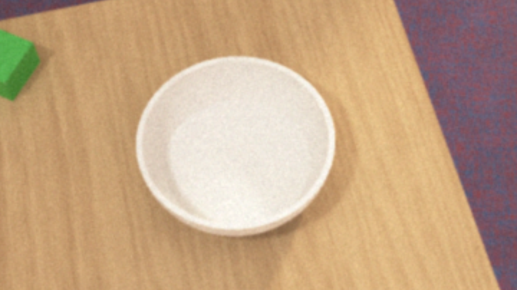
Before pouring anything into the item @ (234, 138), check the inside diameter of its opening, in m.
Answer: 0.123 m
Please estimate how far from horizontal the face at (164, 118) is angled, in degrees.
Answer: 67°
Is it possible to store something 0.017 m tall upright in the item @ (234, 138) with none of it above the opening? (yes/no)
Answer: Yes
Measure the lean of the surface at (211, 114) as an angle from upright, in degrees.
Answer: 89°
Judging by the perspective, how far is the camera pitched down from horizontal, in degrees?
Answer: 60°
